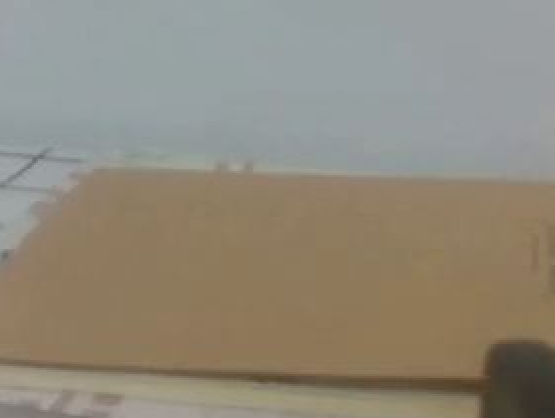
As seen in the photo, which lies farther from the camera: the spot at pixel column 530, row 34 or the spot at pixel column 476, row 339?
Options: the spot at pixel column 530, row 34 | the spot at pixel column 476, row 339
-> the spot at pixel column 530, row 34
So how far away from us is the spot at pixel column 494, row 12 in this picture?
Options: 213.9 cm | 107.4 cm | 53.9 cm
-> 53.9 cm
How far is it from the spot at pixel column 476, row 339 over to the spot at pixel column 494, row 12?
Options: 99.2 cm | 51.0 cm | 26.2 cm
-> 26.2 cm
For the spot at pixel column 68, row 335 and the spot at pixel column 233, row 96, which is farther from the camera?
Options: the spot at pixel column 68, row 335 | the spot at pixel column 233, row 96
-> the spot at pixel column 233, row 96
Can you measure the spot at pixel column 233, row 96 to the spot at pixel column 530, row 34?
Options: 14.7 cm | 7.5 cm
-> 14.7 cm
Estimate the camera's range to the spot at pixel column 512, row 152.
Options: 56.4 cm | 28.4 cm | 40.0 cm
-> 56.4 cm
